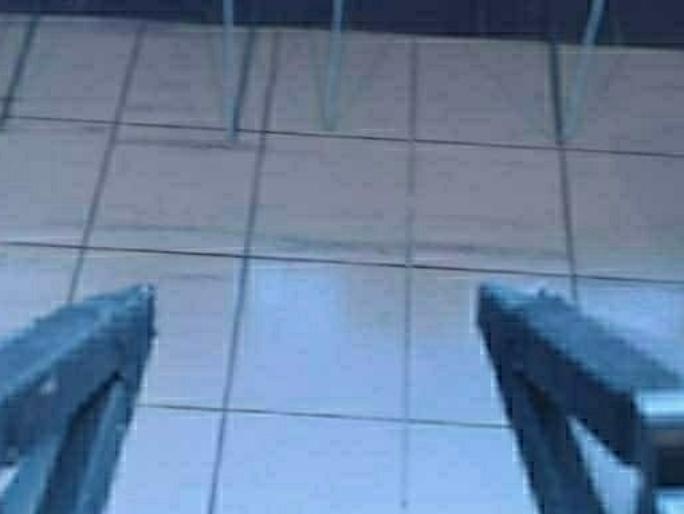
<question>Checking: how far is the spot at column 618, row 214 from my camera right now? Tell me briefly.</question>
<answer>Maybe 1.54 m.</answer>
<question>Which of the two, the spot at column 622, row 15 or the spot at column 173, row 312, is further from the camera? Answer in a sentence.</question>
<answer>The more distant is the spot at column 622, row 15.</answer>
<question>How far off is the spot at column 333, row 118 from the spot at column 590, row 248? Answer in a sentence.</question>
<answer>They're about 0.51 m apart.</answer>
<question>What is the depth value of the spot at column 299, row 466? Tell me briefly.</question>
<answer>About 1.31 m.</answer>
